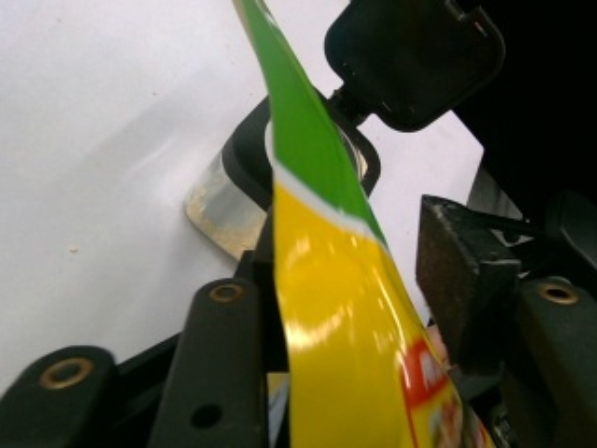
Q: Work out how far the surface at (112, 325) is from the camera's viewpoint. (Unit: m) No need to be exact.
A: 0.21 meters
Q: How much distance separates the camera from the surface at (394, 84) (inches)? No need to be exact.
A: 8 inches
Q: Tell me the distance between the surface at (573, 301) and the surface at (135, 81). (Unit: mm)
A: 262 millimeters
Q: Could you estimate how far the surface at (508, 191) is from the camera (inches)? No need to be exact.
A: 52 inches
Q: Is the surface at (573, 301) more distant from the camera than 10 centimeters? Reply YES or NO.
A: NO
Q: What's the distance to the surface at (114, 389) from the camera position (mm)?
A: 63 millimeters
